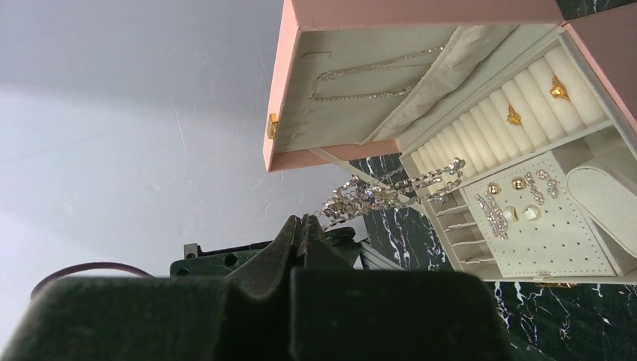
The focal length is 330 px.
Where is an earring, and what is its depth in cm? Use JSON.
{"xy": [551, 183], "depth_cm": 24.4}
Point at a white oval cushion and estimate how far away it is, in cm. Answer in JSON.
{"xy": [602, 180], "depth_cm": 20.5}
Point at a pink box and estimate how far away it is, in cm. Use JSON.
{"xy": [319, 22], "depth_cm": 16.2}
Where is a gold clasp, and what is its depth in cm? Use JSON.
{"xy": [273, 122], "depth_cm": 24.6}
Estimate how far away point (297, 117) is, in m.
0.284
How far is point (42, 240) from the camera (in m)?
0.618
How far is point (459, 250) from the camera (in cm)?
37.7
